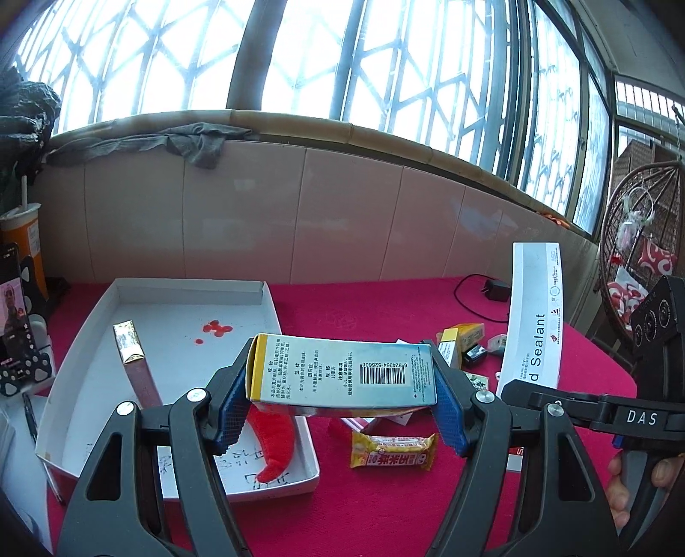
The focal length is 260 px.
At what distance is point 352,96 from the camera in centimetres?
57.8

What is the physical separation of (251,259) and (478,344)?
406 millimetres

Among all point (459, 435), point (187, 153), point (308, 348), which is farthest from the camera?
point (187, 153)

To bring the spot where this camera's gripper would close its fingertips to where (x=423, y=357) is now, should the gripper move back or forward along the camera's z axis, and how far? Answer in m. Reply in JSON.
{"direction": "back", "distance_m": 0.037}

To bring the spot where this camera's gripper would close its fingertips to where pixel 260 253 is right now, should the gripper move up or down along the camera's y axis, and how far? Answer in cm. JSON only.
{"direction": "up", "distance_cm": 8.3}

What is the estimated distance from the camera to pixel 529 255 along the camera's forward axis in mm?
170

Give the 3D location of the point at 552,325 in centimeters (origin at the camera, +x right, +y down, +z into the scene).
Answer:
(14.7, 3.1, 13.6)

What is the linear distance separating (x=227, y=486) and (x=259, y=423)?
67 mm

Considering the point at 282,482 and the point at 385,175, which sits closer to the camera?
the point at 282,482

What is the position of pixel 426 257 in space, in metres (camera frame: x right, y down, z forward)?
(0.209, -0.057, 0.606)

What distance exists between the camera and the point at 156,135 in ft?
0.973

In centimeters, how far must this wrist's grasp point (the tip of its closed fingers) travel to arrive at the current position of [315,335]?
24.6

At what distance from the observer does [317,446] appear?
214 mm

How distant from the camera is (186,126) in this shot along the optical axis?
0.312 meters

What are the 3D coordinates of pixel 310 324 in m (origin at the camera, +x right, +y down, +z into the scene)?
(-0.043, 0.065, 0.392)

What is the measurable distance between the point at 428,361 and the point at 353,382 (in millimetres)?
30

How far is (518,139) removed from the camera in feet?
2.255

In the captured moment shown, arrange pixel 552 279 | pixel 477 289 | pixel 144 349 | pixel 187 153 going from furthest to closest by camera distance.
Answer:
pixel 477 289
pixel 187 153
pixel 144 349
pixel 552 279

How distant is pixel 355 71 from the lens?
1.785ft

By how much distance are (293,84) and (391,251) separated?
47.5 centimetres

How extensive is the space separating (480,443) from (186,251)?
460 mm

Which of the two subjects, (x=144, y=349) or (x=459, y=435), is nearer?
(x=459, y=435)

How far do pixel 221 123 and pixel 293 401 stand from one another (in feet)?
1.414

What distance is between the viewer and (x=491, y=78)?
0.665 meters

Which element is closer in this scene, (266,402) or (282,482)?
(266,402)

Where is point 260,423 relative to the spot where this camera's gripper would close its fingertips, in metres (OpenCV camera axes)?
(-0.066, 0.085, 0.062)

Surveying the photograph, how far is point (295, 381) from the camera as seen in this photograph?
3.18 inches
